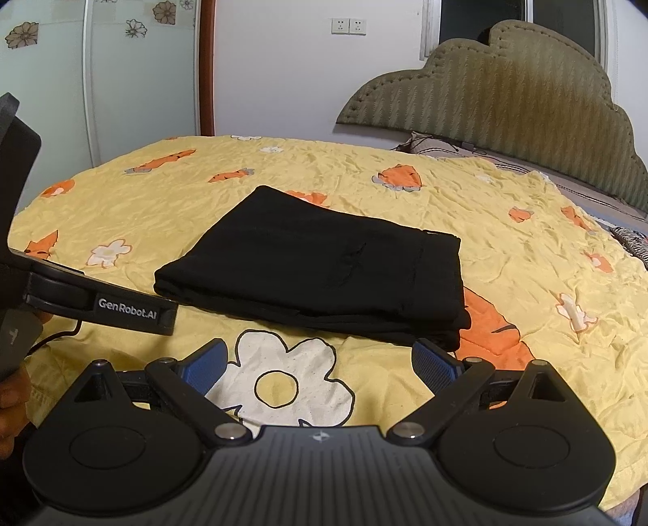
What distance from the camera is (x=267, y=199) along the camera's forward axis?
397 mm

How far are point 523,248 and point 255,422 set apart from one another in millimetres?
429

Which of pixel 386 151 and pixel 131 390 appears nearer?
pixel 131 390

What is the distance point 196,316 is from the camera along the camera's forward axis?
247 mm

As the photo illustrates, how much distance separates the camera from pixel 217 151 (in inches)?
28.42

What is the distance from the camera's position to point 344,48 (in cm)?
119.4

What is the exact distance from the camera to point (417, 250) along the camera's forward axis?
1.007 ft

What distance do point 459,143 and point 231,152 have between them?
1.13 metres

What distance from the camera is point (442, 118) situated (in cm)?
125.8

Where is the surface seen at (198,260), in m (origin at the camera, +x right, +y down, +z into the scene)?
(-0.121, -0.012, 0.285)

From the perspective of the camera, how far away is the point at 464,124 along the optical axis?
124.6cm

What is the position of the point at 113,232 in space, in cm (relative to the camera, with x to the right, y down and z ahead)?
(-30.2, -5.8, 36.6)

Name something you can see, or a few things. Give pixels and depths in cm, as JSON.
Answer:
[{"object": "headboard", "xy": [506, 97], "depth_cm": 110.3}]

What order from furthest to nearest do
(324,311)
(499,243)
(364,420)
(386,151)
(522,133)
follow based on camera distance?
(522,133), (386,151), (499,243), (324,311), (364,420)

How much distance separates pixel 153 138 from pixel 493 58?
1653 mm

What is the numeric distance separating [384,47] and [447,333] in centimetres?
147.8

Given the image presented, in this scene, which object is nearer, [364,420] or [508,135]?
[364,420]

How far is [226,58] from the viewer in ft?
4.26
